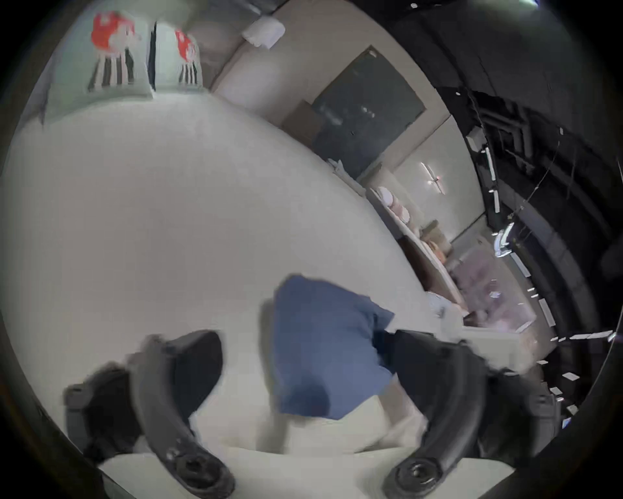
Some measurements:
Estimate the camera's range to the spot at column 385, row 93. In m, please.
about 2.024 m
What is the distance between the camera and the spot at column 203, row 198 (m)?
about 0.232 m
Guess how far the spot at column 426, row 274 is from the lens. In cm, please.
about 160.8 cm
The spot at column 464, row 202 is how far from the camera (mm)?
about 3638 mm
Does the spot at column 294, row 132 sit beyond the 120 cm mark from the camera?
yes
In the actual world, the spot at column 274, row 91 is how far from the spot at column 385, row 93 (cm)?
about 167.1 cm
